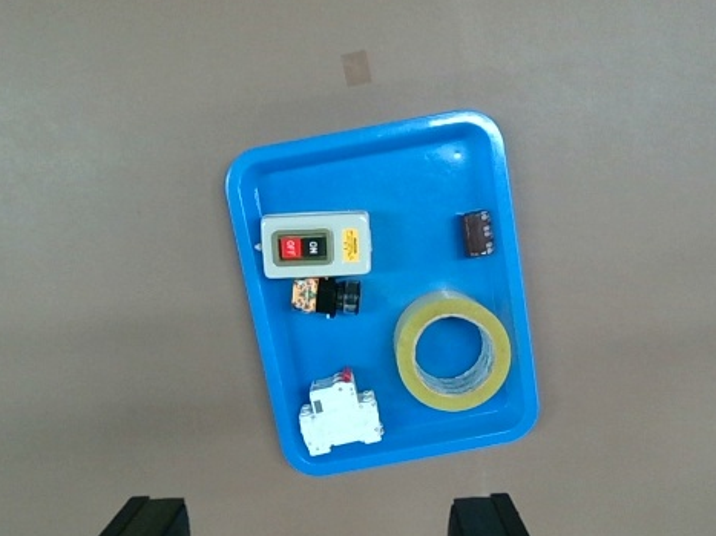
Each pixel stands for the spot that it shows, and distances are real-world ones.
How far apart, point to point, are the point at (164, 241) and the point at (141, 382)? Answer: 15.1 centimeters
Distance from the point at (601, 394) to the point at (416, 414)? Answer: Looks like 20.0 centimeters.
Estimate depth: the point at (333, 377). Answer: About 60.7 centimeters from the camera.
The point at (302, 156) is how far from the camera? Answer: 56.7 centimeters, roughly.
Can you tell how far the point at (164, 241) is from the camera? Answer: It's 59.4 centimeters away.
